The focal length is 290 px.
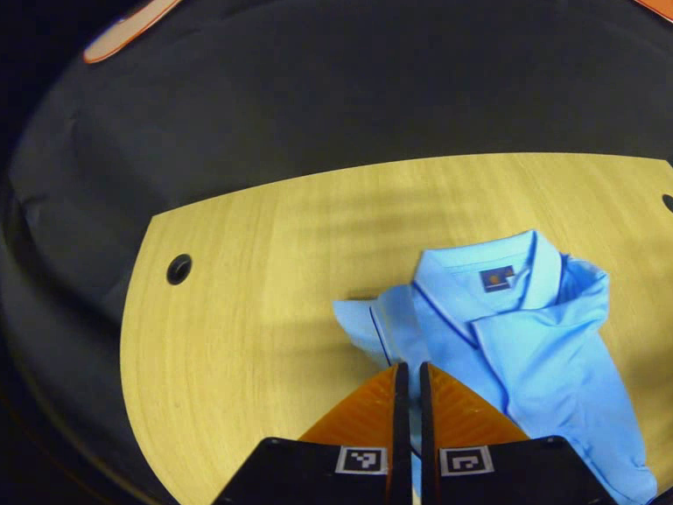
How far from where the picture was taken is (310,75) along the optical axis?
25.2cm

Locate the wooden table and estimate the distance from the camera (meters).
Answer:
[248,331], 0.315 meters

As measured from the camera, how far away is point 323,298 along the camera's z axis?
1.029 ft

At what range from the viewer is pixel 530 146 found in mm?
324

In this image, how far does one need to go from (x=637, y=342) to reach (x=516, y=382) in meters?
0.18

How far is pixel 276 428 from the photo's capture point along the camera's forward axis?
23.7cm

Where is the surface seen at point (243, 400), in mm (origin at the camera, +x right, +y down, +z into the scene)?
(-119, 183, 266)

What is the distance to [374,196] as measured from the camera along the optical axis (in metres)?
0.37

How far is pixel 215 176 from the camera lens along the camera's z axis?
402mm

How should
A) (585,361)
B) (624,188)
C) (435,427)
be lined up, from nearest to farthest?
(435,427) → (585,361) → (624,188)

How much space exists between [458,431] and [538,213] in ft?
1.12

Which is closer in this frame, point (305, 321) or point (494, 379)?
point (494, 379)

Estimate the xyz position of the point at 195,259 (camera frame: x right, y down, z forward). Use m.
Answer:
(-0.228, 0.011, 0.406)

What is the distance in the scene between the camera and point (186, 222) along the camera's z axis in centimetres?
45.9

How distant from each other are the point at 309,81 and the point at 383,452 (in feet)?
1.14

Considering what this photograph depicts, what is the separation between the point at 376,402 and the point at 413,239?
25.2cm

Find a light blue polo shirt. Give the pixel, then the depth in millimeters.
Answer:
(546, 348), 179 millimeters

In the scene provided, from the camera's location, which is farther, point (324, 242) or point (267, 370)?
point (324, 242)

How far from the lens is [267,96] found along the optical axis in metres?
0.28
